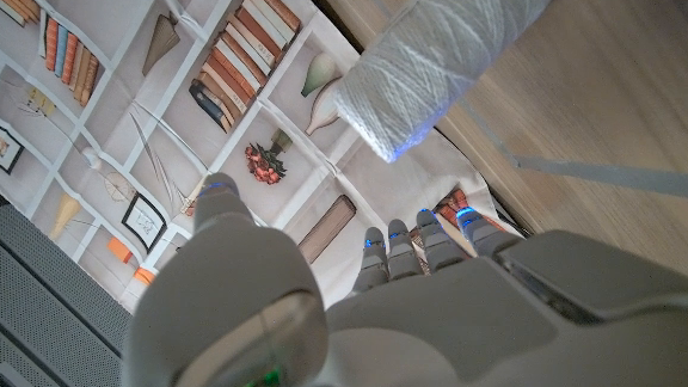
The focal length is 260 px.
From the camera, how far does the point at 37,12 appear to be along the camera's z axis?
1.858 feet

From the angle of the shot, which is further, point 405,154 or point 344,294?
point 344,294

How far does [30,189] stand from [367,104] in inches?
38.64

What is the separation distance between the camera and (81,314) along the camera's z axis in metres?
1.155

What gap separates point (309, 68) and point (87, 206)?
0.641m

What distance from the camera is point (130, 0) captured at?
0.569 m

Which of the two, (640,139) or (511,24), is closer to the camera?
(511,24)

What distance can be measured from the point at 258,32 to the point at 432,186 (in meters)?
0.436

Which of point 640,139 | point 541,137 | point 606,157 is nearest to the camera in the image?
point 640,139

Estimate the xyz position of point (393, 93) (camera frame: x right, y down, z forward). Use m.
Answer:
(0.023, -0.042, 0.126)

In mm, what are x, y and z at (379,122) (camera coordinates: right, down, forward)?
(16, -31, 128)

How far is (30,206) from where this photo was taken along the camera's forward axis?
0.665 m

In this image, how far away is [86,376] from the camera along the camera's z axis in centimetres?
103.1

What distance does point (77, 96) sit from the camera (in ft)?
2.007

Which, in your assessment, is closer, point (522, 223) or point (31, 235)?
point (522, 223)

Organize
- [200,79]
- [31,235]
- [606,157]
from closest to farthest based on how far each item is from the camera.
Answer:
[606,157] < [200,79] < [31,235]

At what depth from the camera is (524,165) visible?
0.299m

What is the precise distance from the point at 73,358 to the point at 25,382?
14.2 cm

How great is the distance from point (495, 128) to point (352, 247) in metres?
0.353

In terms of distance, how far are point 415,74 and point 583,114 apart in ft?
0.404

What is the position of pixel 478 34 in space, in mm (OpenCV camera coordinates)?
(58, -63, 121)

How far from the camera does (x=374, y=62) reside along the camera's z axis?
12.9 cm

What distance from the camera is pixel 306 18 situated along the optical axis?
503mm
